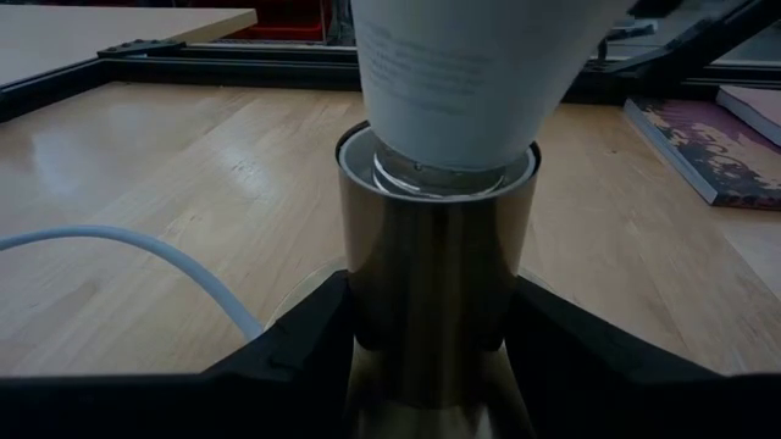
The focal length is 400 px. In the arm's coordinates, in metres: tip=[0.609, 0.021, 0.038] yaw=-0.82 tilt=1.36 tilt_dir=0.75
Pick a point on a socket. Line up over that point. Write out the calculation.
Socket: at (436, 274)
Where the gripper would land: (424, 366)
Gap right in the picture ~ -0.002 m
Gap up in the picture ~ -0.024 m (as if seen from straight overhead; perspective puts the point's pixel above the landing spot)
Picture right, in the arm's axes = (cos(yaw), sin(yaw)) = (cos(-0.82), sin(-0.82)) = (0.682, -0.731)
Picture up, in the arm's axes = (-sin(yaw), cos(yaw)) = (0.731, 0.682)
Move = gap right * picture right + gap up * picture up = -0.002 * (0.682, -0.731) + (-0.024) * (0.731, 0.682) = (-0.019, -0.015) m
New position = tip + move = (0.609, 0.021) + (-0.019, -0.015) = (0.590, 0.006) m
Length of the move = sqrt((-0.019)**2 + (-0.015)**2) = 0.024 m
Lined up before the move (within 0.02 m)? 0.024 >= 0.02, so no
